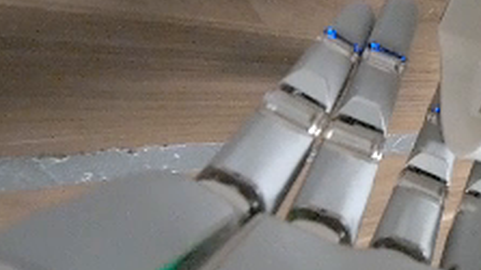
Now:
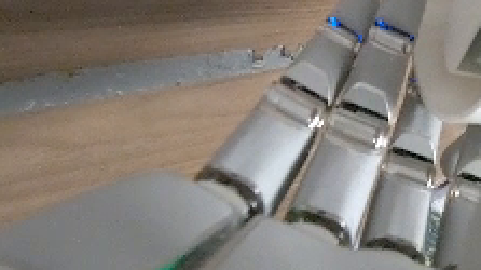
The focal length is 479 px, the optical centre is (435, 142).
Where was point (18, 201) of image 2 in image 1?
hidden
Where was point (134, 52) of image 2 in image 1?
[194, 135]
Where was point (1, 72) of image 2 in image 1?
[65, 145]
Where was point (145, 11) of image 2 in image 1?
[211, 97]
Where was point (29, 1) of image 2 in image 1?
[103, 81]
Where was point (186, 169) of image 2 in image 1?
hidden
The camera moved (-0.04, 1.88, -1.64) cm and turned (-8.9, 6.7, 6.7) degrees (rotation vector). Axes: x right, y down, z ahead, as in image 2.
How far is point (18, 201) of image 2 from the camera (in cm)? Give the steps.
Same point in image 1: hidden, so can't triangulate
Depth by eye ≈ 25.3 cm
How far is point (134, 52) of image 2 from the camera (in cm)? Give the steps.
Same point in image 1: (194, 135)
Lens distortion: small, but non-square pixels can throw off triangulation
Depth by eye ≈ 26.1 cm
